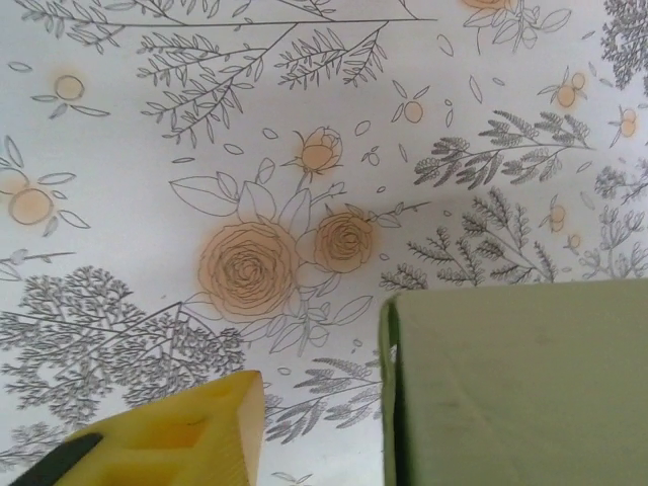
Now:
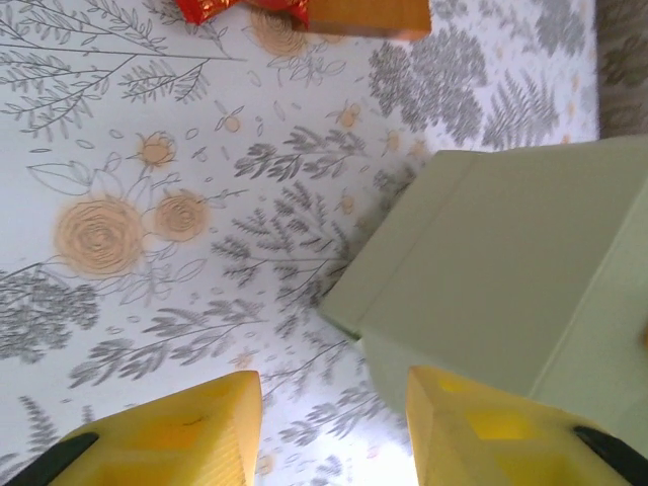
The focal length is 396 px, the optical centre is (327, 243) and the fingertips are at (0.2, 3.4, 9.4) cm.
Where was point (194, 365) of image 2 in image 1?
[352, 427]
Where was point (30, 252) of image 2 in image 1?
[172, 289]
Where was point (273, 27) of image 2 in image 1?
out of view
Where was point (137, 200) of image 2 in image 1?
[293, 221]
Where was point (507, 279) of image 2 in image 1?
out of view
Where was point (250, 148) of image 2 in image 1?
[435, 144]
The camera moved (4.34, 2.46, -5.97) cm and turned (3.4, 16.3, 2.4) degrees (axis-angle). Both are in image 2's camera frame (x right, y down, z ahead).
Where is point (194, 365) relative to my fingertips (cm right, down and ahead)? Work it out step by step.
Match in image 1: (352, 427)
Lens distortion: small
Corrected for the turn = (352, 427) rotated by (-3.4, -16.3, -2.4) degrees = (246, 462)
Parallax in y = 462 - 365 = 97 px
Pixels from centre = 462 - 243 = 219 px
Depth = (focal length * move down - pixels from centre * move ahead) / parallax = (396 * 2.46 - 219 * (-5.97)) / 97 = (974.16 - (-1307.43)) / 97 = 2281.59 / 97 = 23.5 cm
Right of the camera = (x - centre x) * depth / focal length = (194 - 327) * 23.5 / 396 = -7.9 cm
Down from the camera = (y - centre y) * depth / focal length = (365 - 243) * 23.5 / 396 = 7.2 cm
Offset = (right, down, depth) - fingertips = (-7.9, 7.2, 23.5) - (0.2, 3.4, 9.4) = (-8.1, 3.8, 14.1) cm
Between the fingers? no
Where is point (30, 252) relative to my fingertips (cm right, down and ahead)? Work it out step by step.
Match in image 1: (172, 289)
Lens distortion: small
Corrected for the turn = (172, 289) rotated by (-3.4, -16.3, -2.4) degrees = (22, 334)
Parallax in y = 334 - 252 = 82 px
Pixels from centre = 334 - 243 = 91 px
Depth = (focal length * move down - pixels from centre * move ahead) / parallax = (396 * 2.46 - 91 * (-5.97)) / 82 = (974.16 - (-543.27)) / 82 = 1517.43 / 82 = 18.5 cm
Right of the camera: about -14.1 cm
Down from the camera: about 0.4 cm
Offset = (right, down, depth) - fingertips = (-14.1, 0.4, 18.5) - (0.2, 3.4, 9.4) = (-14.3, -3.0, 9.1) cm
Between the fingers? no
